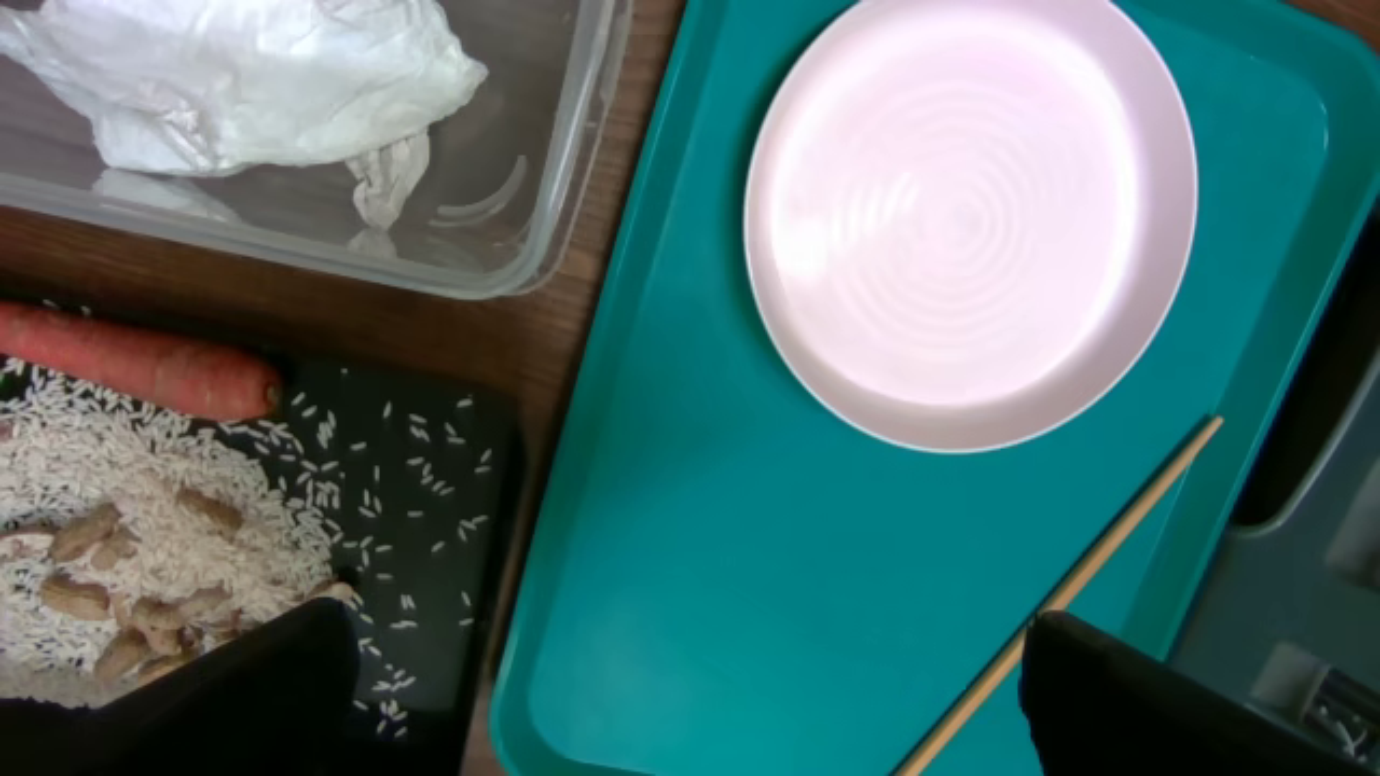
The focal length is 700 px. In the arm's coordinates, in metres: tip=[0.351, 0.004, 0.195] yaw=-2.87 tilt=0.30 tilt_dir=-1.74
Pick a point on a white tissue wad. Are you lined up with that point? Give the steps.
White tissue wad: at (218, 87)
Going straight down, the gripper lands at: (626, 384)
Gap right in the picture ≈ -0.129 m
Gap up in the picture ≈ 0.104 m
Picture right, in the arm's axes = (cos(yaw), sin(yaw)) = (cos(-2.87), sin(-2.87)) = (-0.963, -0.268)
Picture up, in the arm's axes = (-sin(yaw), cos(yaw)) = (0.268, -0.963)
Move = gap right × picture right + gap up × picture up = -0.129 × (-0.963, -0.268) + 0.104 × (0.268, -0.963) = (0.152, -0.066) m
New position = tip + move = (0.351, 0.004) + (0.152, -0.066) = (0.503, -0.062) m
Distance to move = √(0.152² + (-0.066)²) = 0.166 m
Lined up (within 0.02 m)? 0.166 ≥ 0.02, so no
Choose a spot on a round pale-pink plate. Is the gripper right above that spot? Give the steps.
Round pale-pink plate: at (971, 214)
Going straight down, the gripper lands at: (626, 384)
Gap right in the picture ≈ 0.142 m
Gap up in the picture ≈ 0.070 m
Picture right, in the arm's axes = (cos(yaw), sin(yaw)) = (cos(-2.87), sin(-2.87)) = (-0.963, -0.268)
Picture up, in the arm's axes = (-sin(yaw), cos(yaw)) = (0.268, -0.963)
Move = gap right × picture right + gap up × picture up = 0.142 × (-0.963, -0.268) + 0.070 × (0.268, -0.963) = (-0.118, -0.105) m
New position = tip + move = (0.351, 0.004) + (-0.118, -0.105) = (0.233, -0.101) m
Distance to move = √((-0.118)² + (-0.105)²) = 0.158 m
Lined up (within 0.02 m)? 0.158 ≥ 0.02, so no
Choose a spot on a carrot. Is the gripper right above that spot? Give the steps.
Carrot: at (188, 376)
Going straight down, the gripper lands at: (626, 384)
Gap right in the picture ≈ -0.155 m
Gap up in the picture ≈ 0.011 m
Picture right, in the arm's axes = (cos(yaw), sin(yaw)) = (cos(-2.87), sin(-2.87)) = (-0.963, -0.268)
Picture up, in the arm's axes = (-sin(yaw), cos(yaw)) = (0.268, -0.963)
Move = gap right × picture right + gap up × picture up = -0.155 × (-0.963, -0.268) + 0.011 × (0.268, -0.963) = (0.152, 0.031) m
New position = tip + move = (0.351, 0.004) + (0.152, 0.031) = (0.503, 0.035) m
Distance to move = √(0.152² + 0.031²) = 0.155 m
Lined up (within 0.02 m)? 0.155 ≥ 0.02, so no
